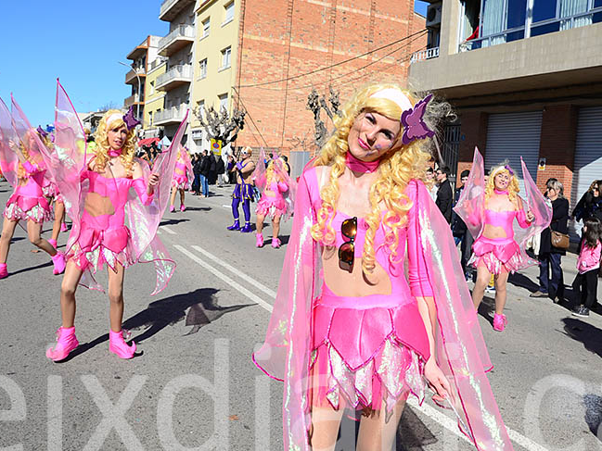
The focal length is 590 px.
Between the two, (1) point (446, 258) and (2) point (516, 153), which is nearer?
(1) point (446, 258)

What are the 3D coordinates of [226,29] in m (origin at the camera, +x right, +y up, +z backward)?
(-4.84, 12.89, -39.23)

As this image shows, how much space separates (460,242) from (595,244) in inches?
125

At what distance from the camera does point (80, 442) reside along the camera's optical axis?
3489 mm

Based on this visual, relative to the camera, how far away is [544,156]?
652 inches

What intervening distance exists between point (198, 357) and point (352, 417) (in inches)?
108

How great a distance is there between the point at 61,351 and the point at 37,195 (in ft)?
13.3

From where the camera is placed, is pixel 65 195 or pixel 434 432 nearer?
pixel 434 432

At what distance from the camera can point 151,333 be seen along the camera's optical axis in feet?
18.6

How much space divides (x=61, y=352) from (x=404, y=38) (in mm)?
37919

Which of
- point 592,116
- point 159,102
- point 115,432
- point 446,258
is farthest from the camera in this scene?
point 159,102

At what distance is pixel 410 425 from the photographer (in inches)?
152

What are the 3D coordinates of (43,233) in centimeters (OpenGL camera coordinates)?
(-507, -17, -1189)

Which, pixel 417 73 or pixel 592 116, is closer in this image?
pixel 592 116

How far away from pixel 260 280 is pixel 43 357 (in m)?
3.85

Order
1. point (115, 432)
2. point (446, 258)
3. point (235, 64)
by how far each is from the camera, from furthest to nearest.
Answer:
point (235, 64), point (115, 432), point (446, 258)

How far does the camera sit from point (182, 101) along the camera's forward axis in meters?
49.1

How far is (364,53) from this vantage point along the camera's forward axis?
133ft

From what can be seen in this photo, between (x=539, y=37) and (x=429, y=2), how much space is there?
7027mm

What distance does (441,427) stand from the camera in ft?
12.6

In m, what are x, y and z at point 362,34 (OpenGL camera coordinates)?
(4.18, 12.98, -40.20)

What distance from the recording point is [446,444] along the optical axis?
3601 mm

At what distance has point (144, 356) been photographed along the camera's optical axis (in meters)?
5.03
